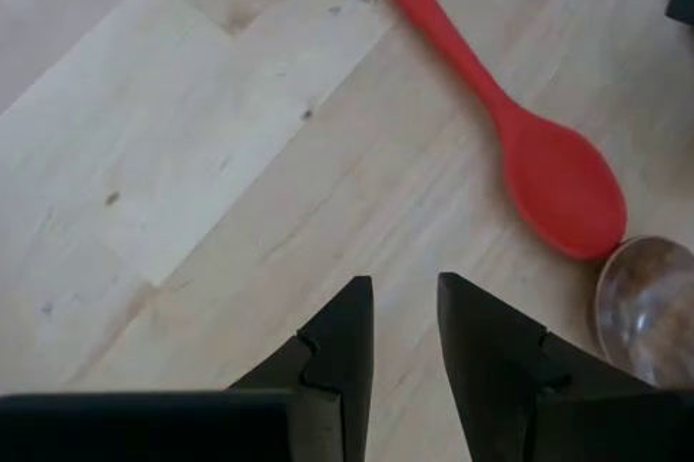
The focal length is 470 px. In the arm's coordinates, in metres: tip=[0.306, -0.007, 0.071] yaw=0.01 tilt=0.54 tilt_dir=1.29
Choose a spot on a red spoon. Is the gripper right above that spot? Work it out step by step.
Red spoon: pixel (525, 162)
Spot straight below the gripper: (352, 288)
Offset right in the picture ≈ 0.070 m
Offset up in the picture ≈ 0.051 m
Picture right, in the arm's axes = (cos(yaw), sin(yaw)) = (cos(0.01), sin(0.01)) = (1.000, 0.010)
Picture up, in the arm's axes = (-sin(yaw), cos(yaw)) = (-0.010, 1.000)
Move = offset right × picture right + offset up × picture up = 0.070 × (1.000, 0.010) + 0.051 × (-0.010, 1.000) = (0.069, 0.052) m
New position = tip + move = (0.306, -0.007) + (0.069, 0.052) = (0.375, 0.045) m
Distance to move = √(0.069² + 0.052²) = 0.086 m
Lined up (within 0.02 m)? 0.086 ≥ 0.02, so no
